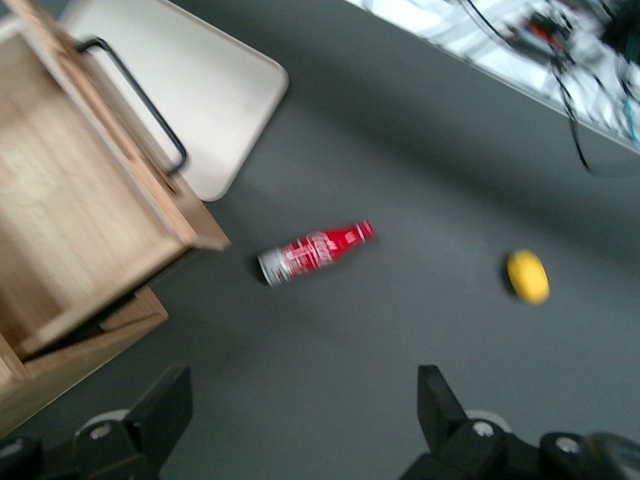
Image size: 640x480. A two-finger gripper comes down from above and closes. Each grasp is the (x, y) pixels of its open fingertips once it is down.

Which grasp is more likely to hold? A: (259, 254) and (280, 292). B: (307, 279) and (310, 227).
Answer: B

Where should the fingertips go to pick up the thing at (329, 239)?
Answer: [[310, 229], [325, 270]]

